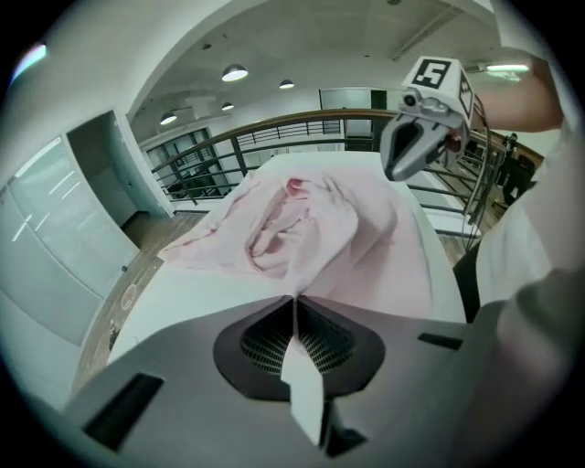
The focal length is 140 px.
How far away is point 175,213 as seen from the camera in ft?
7.78

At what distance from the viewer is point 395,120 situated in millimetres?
158
